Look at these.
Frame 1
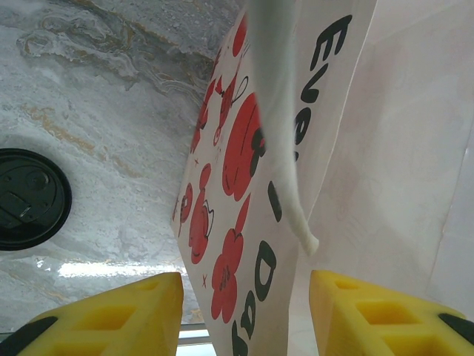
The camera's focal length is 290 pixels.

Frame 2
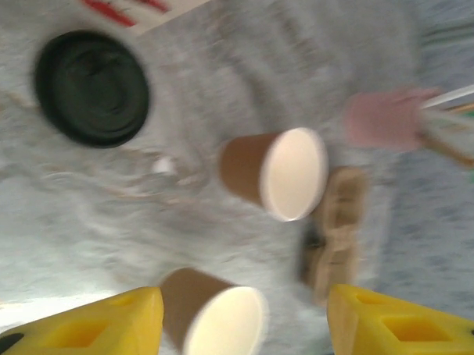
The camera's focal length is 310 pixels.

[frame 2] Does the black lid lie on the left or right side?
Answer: Left.
